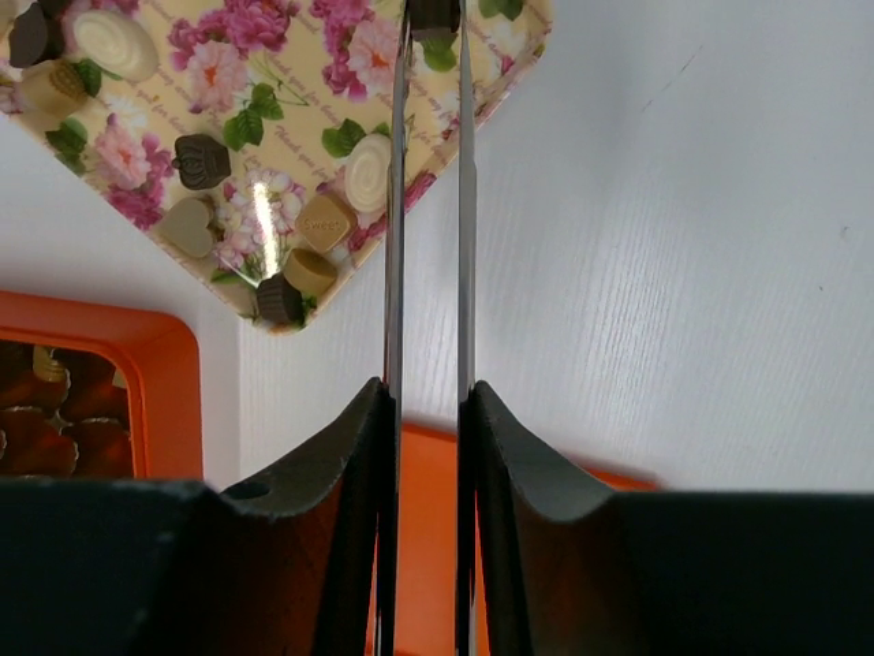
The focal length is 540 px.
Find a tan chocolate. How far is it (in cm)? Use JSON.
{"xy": [325, 222], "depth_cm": 26.4}
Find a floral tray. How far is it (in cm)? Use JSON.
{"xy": [280, 78], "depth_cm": 25.5}
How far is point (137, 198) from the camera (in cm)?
27.7
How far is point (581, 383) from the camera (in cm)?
28.7
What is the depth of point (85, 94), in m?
0.265
